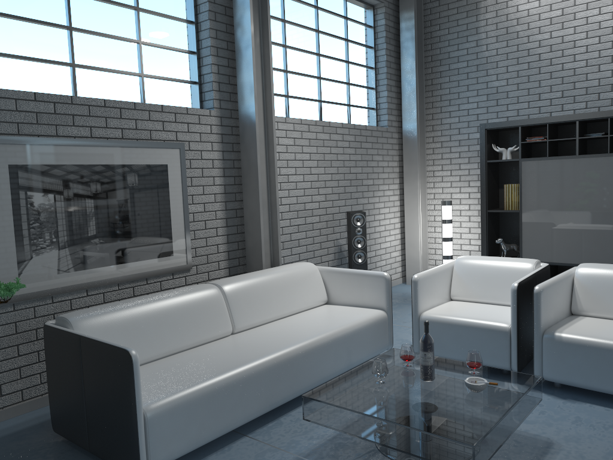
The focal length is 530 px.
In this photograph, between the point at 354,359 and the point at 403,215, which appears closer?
the point at 354,359

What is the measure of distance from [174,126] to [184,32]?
0.88 metres

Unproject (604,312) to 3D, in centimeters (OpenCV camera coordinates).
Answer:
(201, 56, 358)

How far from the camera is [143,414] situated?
95.7 inches

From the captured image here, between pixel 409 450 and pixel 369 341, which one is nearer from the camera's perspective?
pixel 409 450

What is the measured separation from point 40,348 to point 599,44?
5.82 meters

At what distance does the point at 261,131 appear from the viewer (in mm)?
4582

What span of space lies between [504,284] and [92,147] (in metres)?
3.16

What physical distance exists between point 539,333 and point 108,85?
344 centimetres

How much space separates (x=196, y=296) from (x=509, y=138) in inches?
164

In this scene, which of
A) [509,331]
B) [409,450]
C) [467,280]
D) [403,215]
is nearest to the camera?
[409,450]

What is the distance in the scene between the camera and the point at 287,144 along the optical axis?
5164mm

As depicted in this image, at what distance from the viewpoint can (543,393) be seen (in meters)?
3.31

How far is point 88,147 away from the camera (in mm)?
3593

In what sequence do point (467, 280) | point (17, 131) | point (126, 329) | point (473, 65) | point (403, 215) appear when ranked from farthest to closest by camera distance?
point (403, 215) > point (473, 65) > point (467, 280) > point (17, 131) > point (126, 329)

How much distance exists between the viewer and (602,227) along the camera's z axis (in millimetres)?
5104

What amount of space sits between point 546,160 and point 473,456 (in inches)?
159

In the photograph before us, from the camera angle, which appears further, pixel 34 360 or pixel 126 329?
pixel 34 360

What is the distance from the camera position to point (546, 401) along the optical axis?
319cm

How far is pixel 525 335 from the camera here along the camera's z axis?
3588mm

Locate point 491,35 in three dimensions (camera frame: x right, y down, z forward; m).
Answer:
(2.15, -2.26, 6.17)

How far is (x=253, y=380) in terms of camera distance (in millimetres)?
2926

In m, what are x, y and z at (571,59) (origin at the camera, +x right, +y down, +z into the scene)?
(2.83, -1.82, 5.66)
